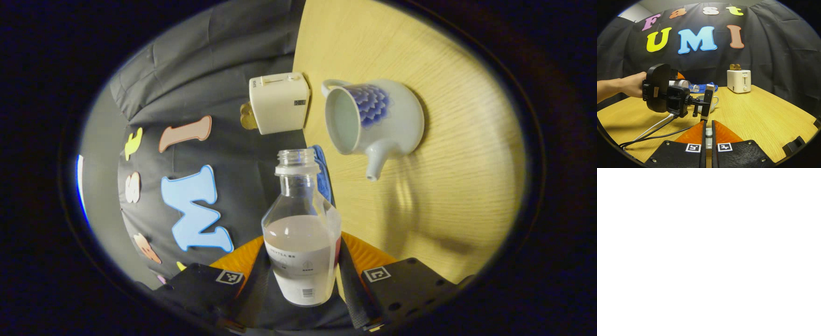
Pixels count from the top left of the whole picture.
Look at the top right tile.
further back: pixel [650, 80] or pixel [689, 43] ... Pixel [689, 43]
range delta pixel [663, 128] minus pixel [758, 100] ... -176 mm
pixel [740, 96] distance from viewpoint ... 471 mm
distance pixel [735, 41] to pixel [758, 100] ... 626 mm
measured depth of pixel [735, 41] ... 670 mm
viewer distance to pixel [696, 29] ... 636 mm
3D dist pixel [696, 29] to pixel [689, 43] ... 185 mm
